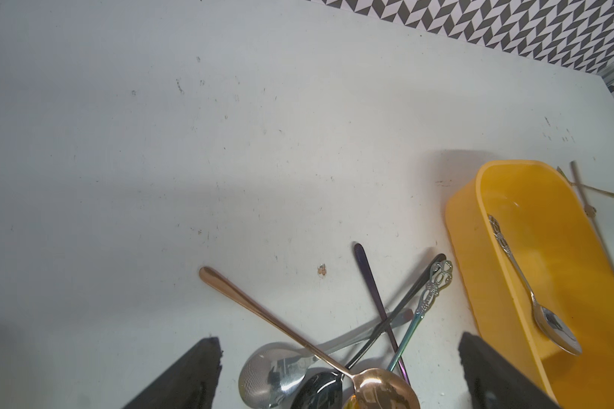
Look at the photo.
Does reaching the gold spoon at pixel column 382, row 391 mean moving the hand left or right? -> Right.
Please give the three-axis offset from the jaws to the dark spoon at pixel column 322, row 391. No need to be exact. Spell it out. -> Left: zero centimetres, down: fourteen centimetres, forward: six centimetres.
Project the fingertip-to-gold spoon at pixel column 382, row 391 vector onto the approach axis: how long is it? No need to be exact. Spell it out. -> Seven centimetres.
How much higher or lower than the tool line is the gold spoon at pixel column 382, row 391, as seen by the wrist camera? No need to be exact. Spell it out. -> Down: sixteen centimetres.
